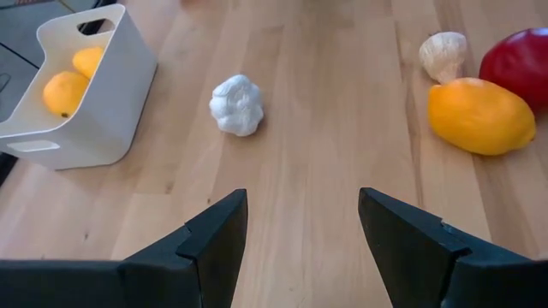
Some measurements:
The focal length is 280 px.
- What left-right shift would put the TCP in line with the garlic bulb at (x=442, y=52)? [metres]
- 0.144 metres right
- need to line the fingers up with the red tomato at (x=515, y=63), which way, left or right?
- right
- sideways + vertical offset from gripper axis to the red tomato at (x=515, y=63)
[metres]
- 0.178 metres right / 0.051 metres up
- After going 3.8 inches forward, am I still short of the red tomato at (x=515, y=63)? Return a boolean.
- true
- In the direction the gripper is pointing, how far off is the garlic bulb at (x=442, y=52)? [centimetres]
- 17.8 centimetres
